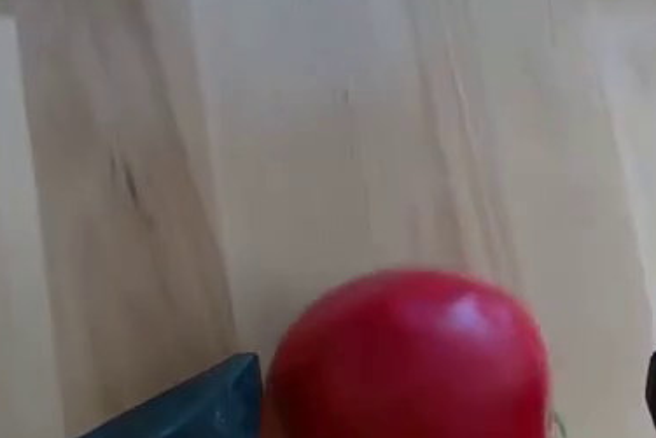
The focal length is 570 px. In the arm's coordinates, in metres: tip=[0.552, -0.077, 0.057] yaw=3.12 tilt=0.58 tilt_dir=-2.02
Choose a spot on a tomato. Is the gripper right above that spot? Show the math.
Tomato: at (410, 423)
Where the gripper would land: (464, 378)
Gap right in the picture ≈ -0.011 m
Gap up in the picture ≈ -0.008 m
Picture right, in the arm's axes = (cos(yaw), sin(yaw)) = (cos(3.12), sin(3.12)) = (-1.000, 0.022)
Picture up, in the arm's axes = (-sin(yaw), cos(yaw)) = (-0.022, -1.000)
Move = gap right × picture right + gap up × picture up = -0.011 × (-1.000, 0.022) + (-0.008) × (-0.022, -1.000) = (0.011, 0.008) m
New position = tip + move = (0.552, -0.077) + (0.011, 0.008) = (0.563, -0.069) m
Distance to move = √(0.011² + 0.008²) = 0.014 m
Lined up (within 0.02 m)? 0.014 < 0.02, so yes
